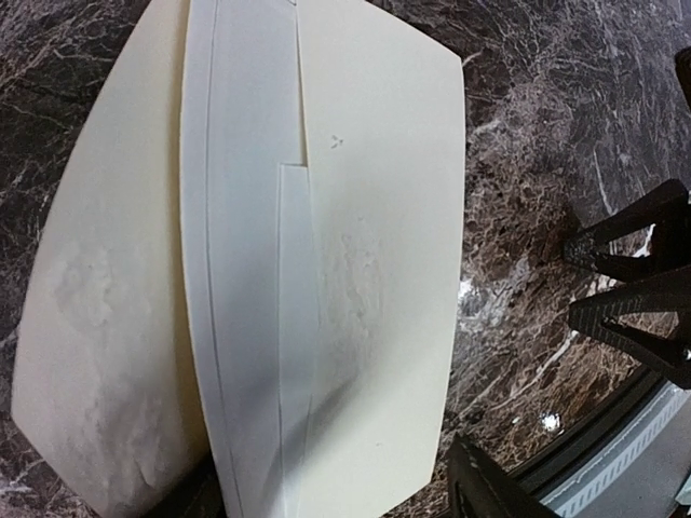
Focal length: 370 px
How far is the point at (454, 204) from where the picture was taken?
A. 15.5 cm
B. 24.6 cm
A.
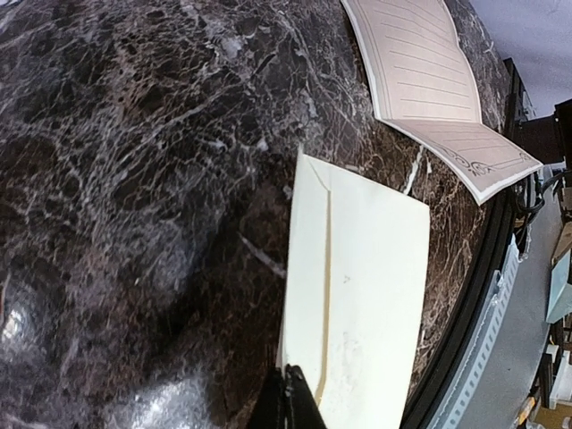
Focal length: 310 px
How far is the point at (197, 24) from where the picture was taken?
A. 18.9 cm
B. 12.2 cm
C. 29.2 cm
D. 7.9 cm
B.
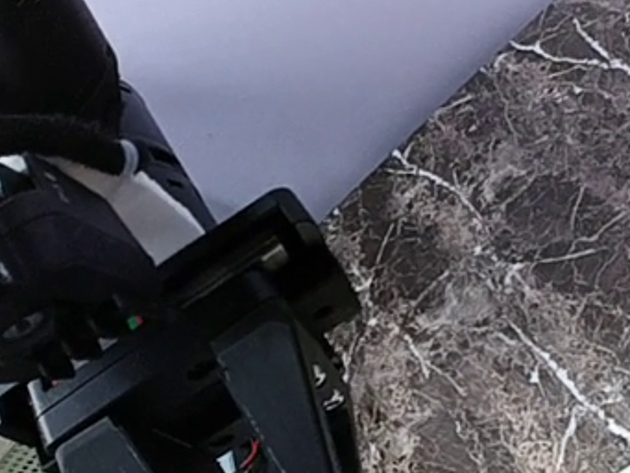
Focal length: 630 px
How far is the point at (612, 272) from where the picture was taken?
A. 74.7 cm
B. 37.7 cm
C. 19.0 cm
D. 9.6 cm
B.
